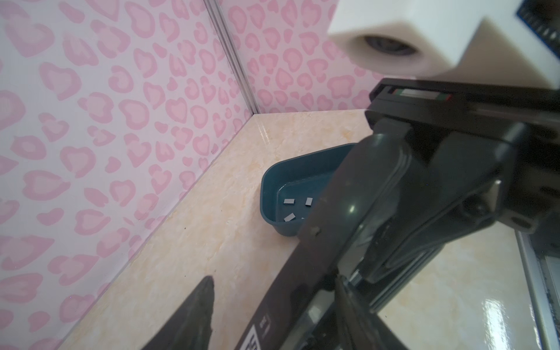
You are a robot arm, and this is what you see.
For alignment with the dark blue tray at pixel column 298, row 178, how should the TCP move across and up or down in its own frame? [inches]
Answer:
right by 2.7 inches, down by 5.3 inches
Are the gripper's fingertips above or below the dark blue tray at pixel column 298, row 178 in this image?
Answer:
below
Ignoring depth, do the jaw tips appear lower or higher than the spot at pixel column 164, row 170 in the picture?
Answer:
lower
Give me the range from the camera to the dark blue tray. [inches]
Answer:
19.0 inches
